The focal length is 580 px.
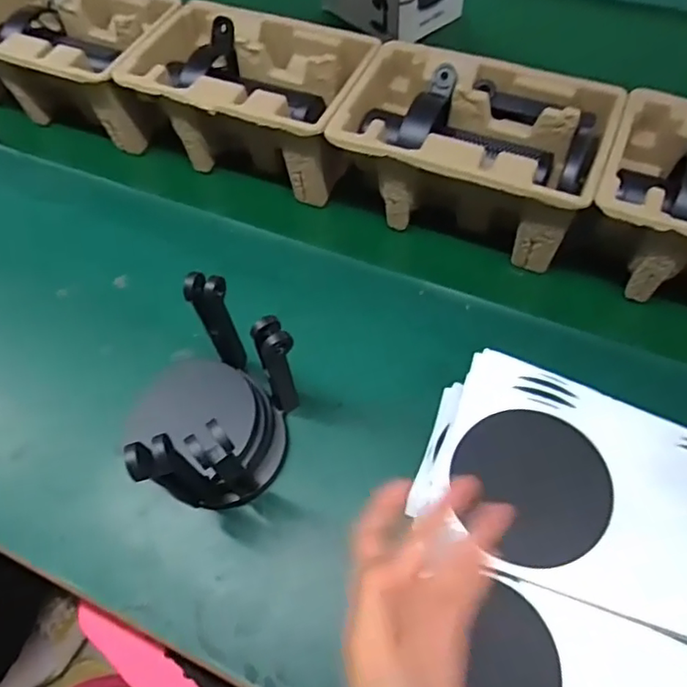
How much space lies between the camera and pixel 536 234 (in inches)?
19.59

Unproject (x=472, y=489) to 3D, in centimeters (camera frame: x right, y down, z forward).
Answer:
(7.9, 8.9, 35.7)

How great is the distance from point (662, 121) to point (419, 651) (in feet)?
1.481

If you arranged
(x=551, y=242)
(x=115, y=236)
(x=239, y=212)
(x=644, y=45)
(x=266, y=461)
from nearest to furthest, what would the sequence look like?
1. (x=266, y=461)
2. (x=551, y=242)
3. (x=115, y=236)
4. (x=239, y=212)
5. (x=644, y=45)

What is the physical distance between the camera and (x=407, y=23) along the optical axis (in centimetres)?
68.7

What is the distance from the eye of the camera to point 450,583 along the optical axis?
325 mm

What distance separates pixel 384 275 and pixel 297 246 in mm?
91

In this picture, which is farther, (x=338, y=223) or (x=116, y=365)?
(x=338, y=223)

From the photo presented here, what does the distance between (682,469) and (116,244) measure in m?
0.519

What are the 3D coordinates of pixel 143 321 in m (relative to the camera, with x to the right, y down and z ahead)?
(-0.189, -0.021, 0.548)

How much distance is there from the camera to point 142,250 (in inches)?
22.60

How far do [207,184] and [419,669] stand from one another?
543 millimetres

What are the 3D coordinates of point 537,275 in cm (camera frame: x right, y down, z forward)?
(18.1, -6.3, 54.3)

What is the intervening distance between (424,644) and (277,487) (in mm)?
192

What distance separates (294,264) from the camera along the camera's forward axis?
0.561 m

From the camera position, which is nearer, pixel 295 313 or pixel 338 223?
pixel 295 313

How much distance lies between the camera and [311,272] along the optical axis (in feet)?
1.816

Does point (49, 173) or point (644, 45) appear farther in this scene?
point (644, 45)

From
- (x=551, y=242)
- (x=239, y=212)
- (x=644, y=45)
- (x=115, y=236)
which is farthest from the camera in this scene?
(x=644, y=45)

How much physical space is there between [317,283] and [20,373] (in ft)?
0.916

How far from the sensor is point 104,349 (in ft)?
1.756

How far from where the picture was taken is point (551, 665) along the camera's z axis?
316 millimetres

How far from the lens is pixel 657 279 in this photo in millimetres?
477
